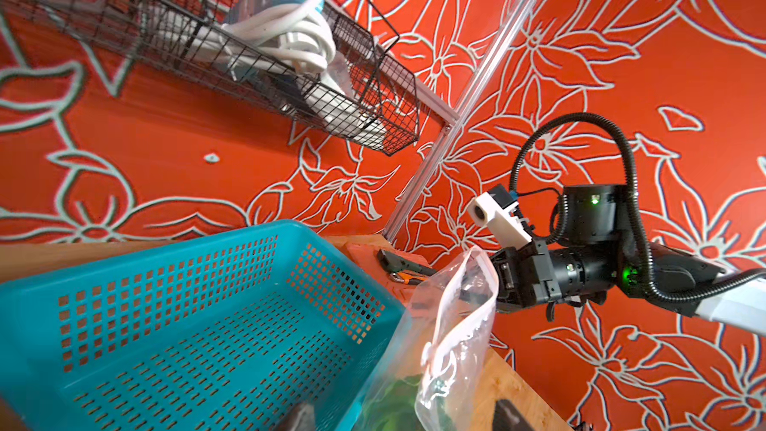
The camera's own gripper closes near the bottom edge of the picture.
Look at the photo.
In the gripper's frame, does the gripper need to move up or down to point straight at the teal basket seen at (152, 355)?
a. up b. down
b
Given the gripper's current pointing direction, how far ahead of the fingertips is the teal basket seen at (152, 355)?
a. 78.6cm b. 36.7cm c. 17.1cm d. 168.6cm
c
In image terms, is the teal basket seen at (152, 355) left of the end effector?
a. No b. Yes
b
